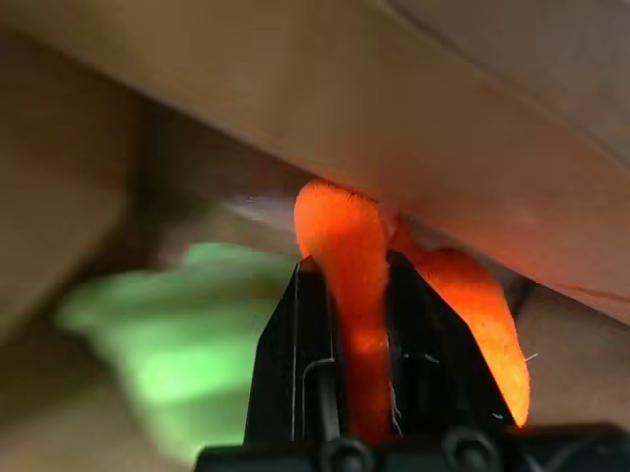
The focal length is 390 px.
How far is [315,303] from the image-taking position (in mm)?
78

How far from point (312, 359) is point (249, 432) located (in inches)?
0.61

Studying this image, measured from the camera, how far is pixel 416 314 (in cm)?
7.6

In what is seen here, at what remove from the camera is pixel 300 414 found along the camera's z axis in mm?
62

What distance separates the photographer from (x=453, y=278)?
0.103 meters

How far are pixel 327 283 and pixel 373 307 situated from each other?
0.036 feet

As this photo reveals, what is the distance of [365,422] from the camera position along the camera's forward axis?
7.1cm

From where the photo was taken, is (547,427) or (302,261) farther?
(302,261)

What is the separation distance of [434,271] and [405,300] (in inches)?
1.11

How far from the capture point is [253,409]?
0.065 metres

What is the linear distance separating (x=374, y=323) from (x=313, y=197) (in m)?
0.033

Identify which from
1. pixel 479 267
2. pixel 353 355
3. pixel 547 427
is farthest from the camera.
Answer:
pixel 479 267

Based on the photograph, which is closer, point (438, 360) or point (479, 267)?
point (438, 360)

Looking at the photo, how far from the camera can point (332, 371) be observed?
0.067 m

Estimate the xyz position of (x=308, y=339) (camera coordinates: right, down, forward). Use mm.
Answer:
(0, 19, 71)

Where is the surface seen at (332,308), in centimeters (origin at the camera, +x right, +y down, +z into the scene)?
(0.4, 1.5, 7.8)

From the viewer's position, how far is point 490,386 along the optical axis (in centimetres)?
6.5
